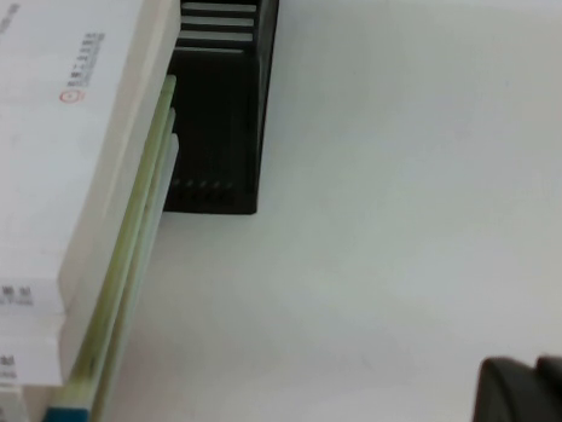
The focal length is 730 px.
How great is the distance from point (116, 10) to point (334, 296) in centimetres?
16.1

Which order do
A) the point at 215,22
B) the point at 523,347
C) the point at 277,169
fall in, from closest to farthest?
the point at 523,347
the point at 277,169
the point at 215,22

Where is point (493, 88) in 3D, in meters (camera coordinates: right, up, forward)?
(0.136, 0.078, 0.482)

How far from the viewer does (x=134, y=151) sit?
229 millimetres

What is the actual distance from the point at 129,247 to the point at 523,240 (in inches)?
8.51

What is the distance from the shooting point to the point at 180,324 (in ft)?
1.057

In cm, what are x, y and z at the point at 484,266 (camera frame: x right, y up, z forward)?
(9.7, -2.7, 35.8)

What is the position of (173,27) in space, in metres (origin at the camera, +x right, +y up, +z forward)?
(-0.043, 0.074, 0.294)

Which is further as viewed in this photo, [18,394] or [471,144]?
[471,144]

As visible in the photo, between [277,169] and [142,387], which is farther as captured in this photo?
[277,169]

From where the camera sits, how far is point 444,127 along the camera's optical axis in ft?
1.469

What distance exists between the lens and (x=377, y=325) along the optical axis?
1.074 feet

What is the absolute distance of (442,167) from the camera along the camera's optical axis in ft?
1.369

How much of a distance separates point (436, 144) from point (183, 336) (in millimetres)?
200

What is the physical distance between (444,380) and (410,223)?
9.7 centimetres

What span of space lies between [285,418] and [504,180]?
19.6cm

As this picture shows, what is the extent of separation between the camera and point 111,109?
0.211m

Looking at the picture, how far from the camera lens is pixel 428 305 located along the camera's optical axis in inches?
13.30

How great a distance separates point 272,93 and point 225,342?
0.678 ft

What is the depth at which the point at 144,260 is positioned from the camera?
27.8cm

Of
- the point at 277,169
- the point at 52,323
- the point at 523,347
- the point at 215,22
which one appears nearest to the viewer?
the point at 52,323

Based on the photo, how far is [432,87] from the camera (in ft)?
1.583

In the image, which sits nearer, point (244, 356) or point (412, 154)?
point (244, 356)
